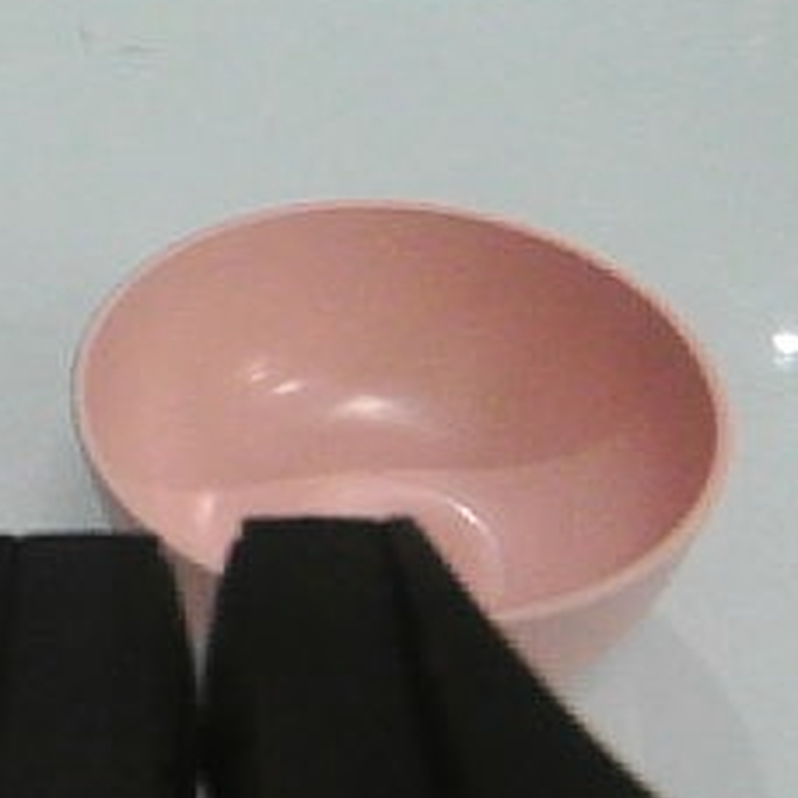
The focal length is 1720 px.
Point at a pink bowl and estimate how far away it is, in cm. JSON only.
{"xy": [428, 365], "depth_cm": 41.3}
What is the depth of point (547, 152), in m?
0.540
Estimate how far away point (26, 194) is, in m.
0.521
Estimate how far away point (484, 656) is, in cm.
9.3
